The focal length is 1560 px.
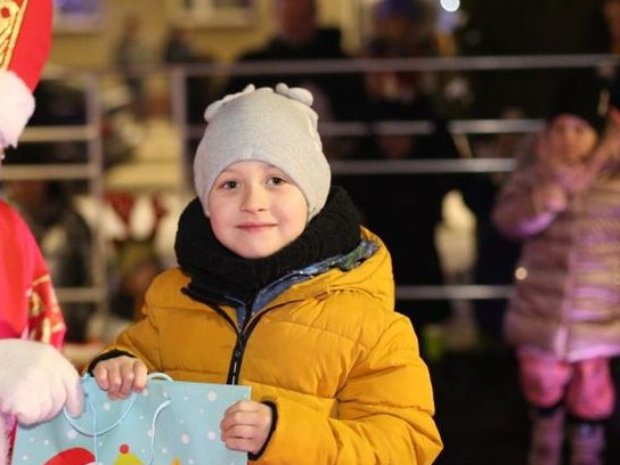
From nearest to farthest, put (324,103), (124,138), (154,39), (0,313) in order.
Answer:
(0,313)
(324,103)
(124,138)
(154,39)

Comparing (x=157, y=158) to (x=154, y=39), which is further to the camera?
(x=154, y=39)

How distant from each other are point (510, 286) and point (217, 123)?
4732 mm

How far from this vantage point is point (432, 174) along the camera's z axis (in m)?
7.62

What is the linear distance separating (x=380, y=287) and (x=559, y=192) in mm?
2914

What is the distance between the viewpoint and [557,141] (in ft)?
17.9

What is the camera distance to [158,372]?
258cm

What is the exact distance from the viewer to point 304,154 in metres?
2.58

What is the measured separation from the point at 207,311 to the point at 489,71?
261 inches

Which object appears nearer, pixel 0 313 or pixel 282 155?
pixel 282 155

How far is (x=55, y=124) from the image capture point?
816 centimetres

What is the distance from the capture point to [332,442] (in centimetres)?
234

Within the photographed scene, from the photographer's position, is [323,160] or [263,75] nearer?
[323,160]

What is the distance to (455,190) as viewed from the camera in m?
7.91

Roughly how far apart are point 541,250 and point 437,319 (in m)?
2.29

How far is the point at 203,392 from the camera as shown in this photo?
2313 mm

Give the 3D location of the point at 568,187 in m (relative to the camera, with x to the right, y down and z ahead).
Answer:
(0.88, -0.15, 5.42)

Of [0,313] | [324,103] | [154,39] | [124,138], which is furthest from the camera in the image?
[154,39]

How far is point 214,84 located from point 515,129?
6.43 meters

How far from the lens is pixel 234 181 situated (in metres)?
2.58

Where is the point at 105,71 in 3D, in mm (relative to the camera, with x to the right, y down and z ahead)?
(-897, -708, 6845)

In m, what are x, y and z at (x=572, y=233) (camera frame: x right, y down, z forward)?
(0.89, 0.00, 5.42)

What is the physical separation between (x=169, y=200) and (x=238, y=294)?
35.7 ft
